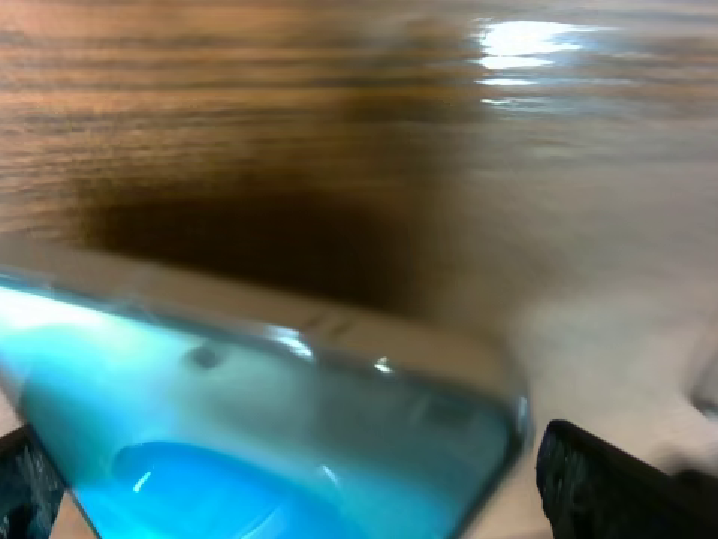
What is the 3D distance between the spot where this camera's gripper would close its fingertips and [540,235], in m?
0.07

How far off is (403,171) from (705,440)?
264 mm

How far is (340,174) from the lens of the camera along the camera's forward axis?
9.1 centimetres

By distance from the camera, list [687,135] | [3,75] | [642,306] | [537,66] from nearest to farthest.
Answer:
[3,75], [537,66], [687,135], [642,306]

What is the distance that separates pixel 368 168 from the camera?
0.09 metres

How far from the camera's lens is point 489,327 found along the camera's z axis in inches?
5.39

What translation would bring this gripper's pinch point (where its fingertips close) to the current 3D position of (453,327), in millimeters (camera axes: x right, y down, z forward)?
(35, -19, 37)

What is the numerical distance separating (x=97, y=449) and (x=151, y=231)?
0.04m

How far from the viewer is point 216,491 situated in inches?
3.28

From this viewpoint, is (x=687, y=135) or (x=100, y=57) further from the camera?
(x=687, y=135)

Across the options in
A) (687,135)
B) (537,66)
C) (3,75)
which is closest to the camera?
(3,75)

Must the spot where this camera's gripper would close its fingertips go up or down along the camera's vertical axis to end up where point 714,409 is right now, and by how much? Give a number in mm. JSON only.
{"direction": "down", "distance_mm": 31}

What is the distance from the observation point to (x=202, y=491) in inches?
3.27

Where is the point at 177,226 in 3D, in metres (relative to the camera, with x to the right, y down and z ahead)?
(-0.033, -0.008, 0.085)

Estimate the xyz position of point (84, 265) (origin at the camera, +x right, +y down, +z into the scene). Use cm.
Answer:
(-4.8, -0.1, 8.0)

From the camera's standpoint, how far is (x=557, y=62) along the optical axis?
0.305 feet

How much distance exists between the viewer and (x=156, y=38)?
0.07 meters

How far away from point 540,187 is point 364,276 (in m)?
0.04

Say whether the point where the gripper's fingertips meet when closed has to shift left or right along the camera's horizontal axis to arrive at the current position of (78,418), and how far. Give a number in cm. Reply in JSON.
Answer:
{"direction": "left", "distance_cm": 3.6}

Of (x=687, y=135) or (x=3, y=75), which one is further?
(x=687, y=135)

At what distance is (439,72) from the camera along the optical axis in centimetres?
8.6

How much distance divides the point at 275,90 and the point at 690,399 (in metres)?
0.23

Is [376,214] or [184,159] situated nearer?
[184,159]

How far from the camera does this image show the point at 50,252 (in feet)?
0.26

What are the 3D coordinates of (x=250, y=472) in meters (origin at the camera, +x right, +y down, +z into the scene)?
(-0.019, 0.035, 0.083)

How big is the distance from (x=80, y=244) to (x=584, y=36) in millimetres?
98
